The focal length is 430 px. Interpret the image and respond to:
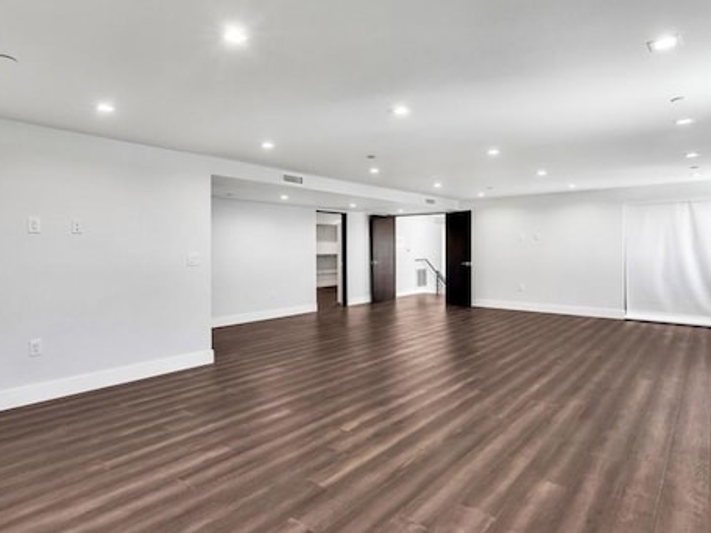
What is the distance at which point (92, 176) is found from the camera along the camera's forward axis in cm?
440

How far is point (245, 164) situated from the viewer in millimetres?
5568

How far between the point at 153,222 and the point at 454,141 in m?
3.33

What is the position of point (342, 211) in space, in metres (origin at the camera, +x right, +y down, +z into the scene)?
(-0.28, -1.29, 10.09)

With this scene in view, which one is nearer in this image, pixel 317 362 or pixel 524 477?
pixel 524 477

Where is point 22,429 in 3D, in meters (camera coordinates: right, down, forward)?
(-2.51, 1.23, 3.46)

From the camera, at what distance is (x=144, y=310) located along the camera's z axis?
477 cm

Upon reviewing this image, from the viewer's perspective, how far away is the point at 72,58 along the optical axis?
260 cm

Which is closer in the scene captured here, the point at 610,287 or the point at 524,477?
the point at 524,477

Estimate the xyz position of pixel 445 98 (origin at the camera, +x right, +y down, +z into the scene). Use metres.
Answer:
(0.67, -1.24, 3.16)

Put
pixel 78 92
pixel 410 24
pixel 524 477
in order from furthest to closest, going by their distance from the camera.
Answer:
1. pixel 78 92
2. pixel 524 477
3. pixel 410 24

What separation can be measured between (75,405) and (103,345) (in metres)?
0.69

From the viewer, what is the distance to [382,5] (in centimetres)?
194

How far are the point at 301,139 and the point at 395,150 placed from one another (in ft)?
3.58

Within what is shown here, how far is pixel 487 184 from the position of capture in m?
7.49

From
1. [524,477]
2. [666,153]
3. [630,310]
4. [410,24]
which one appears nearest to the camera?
[410,24]

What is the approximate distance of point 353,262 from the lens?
10.4 m

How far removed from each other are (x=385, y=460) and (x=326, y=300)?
8.45 meters

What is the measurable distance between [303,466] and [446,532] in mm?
1002

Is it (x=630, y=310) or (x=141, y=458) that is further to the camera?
(x=630, y=310)

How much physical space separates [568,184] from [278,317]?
5970 mm

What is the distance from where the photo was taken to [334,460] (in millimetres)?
2779

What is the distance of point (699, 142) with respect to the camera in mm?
4427
